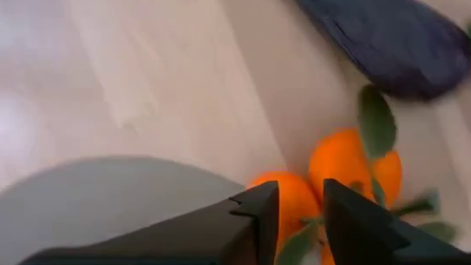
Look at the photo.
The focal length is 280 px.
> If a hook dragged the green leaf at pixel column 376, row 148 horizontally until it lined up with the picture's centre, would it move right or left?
left
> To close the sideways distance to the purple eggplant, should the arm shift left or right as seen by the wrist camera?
right
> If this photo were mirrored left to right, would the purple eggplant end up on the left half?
yes
